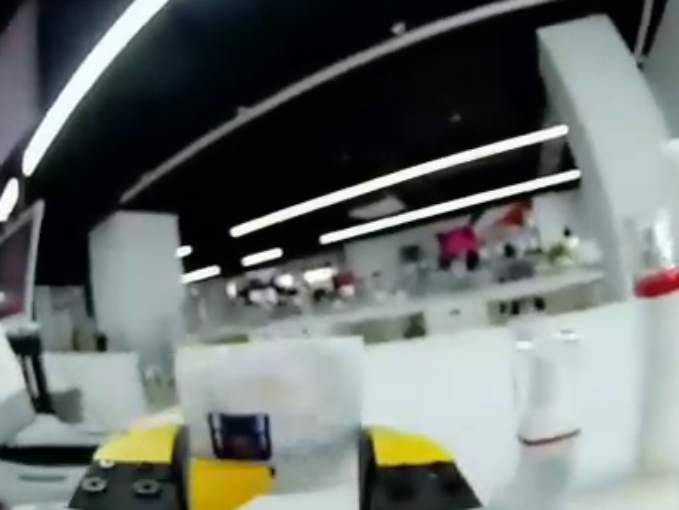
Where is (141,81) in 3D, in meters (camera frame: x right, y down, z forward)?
(-1.579, -1.494, 2.478)

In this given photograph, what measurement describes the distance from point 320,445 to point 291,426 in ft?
0.036

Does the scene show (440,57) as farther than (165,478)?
Yes

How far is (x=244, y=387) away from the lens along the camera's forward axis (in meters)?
0.098

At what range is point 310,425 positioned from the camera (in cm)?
9.8

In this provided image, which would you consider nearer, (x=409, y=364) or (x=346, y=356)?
(x=346, y=356)

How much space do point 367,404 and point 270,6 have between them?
2.532m

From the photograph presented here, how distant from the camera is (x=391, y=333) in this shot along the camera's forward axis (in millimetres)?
3198

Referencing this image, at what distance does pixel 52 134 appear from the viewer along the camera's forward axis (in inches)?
86.94

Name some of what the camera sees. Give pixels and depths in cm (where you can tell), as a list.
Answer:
- red collar (662, 282)
- white jar (275, 402): 9.8 cm

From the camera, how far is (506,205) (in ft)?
14.984

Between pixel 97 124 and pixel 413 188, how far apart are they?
398.8cm

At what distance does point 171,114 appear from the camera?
9.897ft

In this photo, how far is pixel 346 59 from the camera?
2560 mm

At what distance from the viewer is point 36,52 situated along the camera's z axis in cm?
42.9

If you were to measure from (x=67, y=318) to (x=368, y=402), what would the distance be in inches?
201.42

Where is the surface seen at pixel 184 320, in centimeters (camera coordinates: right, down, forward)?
(-184.5, 78.7, 405.9)

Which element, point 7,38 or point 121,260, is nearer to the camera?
point 7,38
